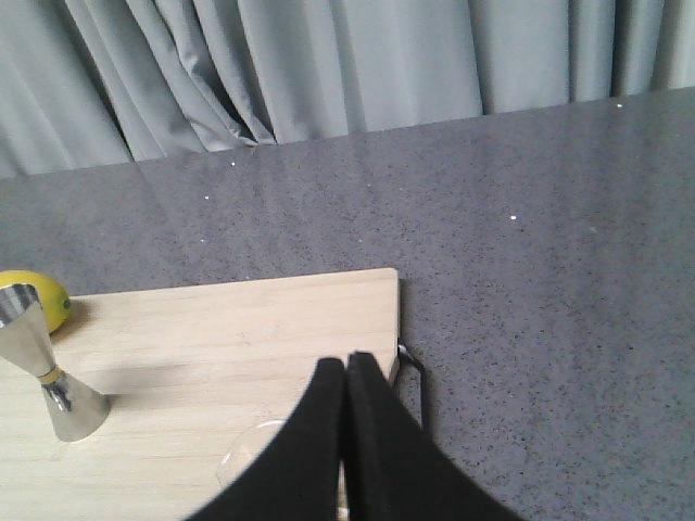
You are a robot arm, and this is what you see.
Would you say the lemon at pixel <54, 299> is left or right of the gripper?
Left

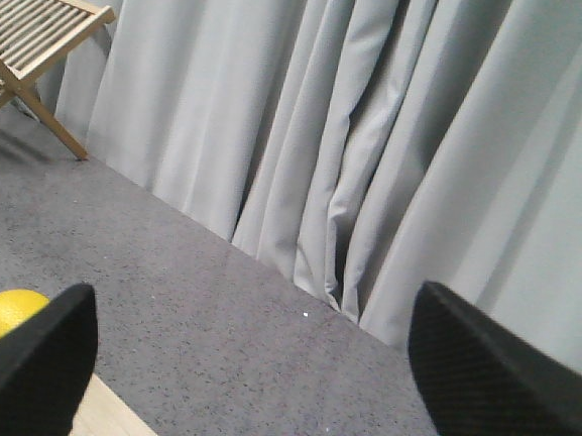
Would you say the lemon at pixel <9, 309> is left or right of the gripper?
Left

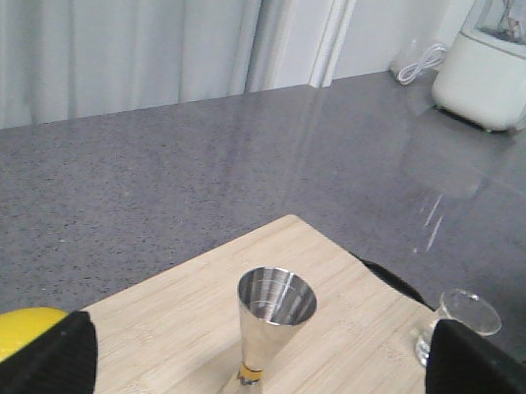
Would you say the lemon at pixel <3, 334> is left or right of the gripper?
Left

